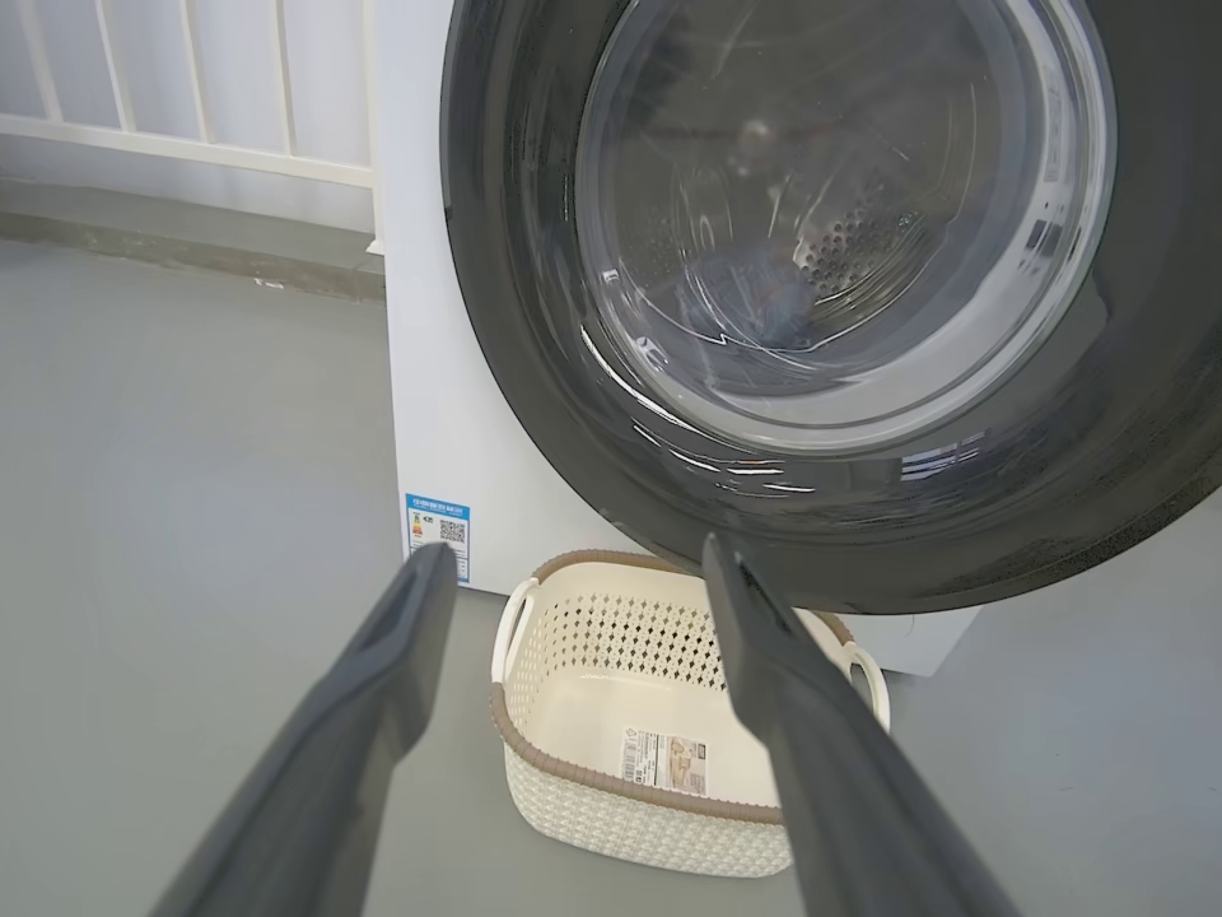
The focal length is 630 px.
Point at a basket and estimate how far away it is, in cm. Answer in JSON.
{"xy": [614, 708], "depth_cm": 57.8}
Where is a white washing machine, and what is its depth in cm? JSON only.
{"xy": [880, 278], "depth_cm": 44.3}
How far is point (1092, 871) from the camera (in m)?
0.494
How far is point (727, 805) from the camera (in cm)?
37.8
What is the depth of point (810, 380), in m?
0.475
